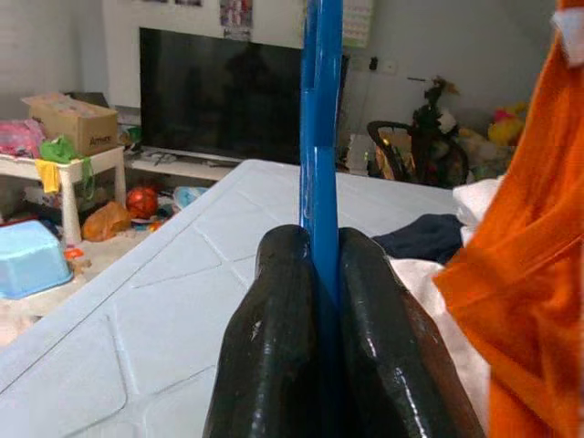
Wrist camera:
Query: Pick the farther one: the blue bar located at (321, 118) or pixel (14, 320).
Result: Pixel (14, 320)
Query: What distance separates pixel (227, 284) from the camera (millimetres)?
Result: 330 millimetres
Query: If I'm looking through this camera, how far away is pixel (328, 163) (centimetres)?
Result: 9.3 centimetres
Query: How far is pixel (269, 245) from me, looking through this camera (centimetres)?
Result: 8.5 centimetres
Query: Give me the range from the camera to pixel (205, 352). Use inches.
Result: 9.8 inches
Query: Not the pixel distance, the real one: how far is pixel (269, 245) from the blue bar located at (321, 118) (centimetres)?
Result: 3.5 centimetres
